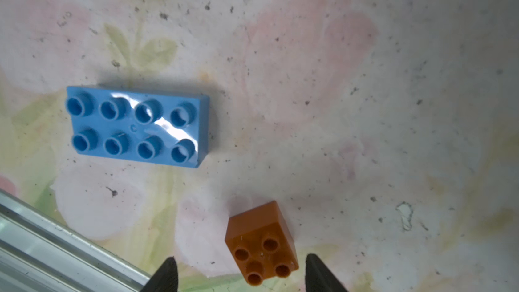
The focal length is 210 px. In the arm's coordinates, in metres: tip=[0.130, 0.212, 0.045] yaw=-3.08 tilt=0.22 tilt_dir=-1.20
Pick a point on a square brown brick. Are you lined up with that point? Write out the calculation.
Square brown brick: pixel (261, 245)
Spot straight below the gripper: (242, 245)
Error right in the image ~ 0.010 m
Error up in the image ~ 0.003 m
Image right, in the arm's axes = (cos(yaw), sin(yaw)) = (cos(-3.08), sin(-3.08)) = (-0.998, -0.062)
Image up, in the arm's axes = (-sin(yaw), cos(yaw)) = (0.062, -0.998)
Move = error right * image right + error up * image up = 0.010 * (-0.998, -0.062) + 0.003 * (0.062, -0.998) = (-0.010, -0.004) m
Target = tip + move = (0.130, 0.212) + (-0.010, -0.004) = (0.120, 0.208) m
Distance to move = sqrt((-0.010)**2 + (-0.004)**2) = 0.011 m
Lined up (within 0.02 m)? 0.011 < 0.02, so yes
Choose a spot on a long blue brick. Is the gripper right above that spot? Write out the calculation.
Long blue brick: pixel (138, 124)
Spot straight below the gripper: (242, 245)
Error right in the image ~ -0.049 m
Error up in the image ~ 0.059 m
Image right, in the arm's axes = (cos(yaw), sin(yaw)) = (cos(-3.08), sin(-3.08)) = (-0.998, -0.062)
Image up, in the arm's axes = (-sin(yaw), cos(yaw)) = (0.062, -0.998)
Move = error right * image right + error up * image up = -0.049 * (-0.998, -0.062) + 0.059 * (0.062, -0.998) = (0.053, -0.056) m
Target = tip + move = (0.130, 0.212) + (0.053, -0.056) = (0.183, 0.156) m
Distance to move = sqrt(0.053**2 + (-0.056)**2) = 0.077 m
Lined up (within 0.02 m)? 0.077 >= 0.02, so no
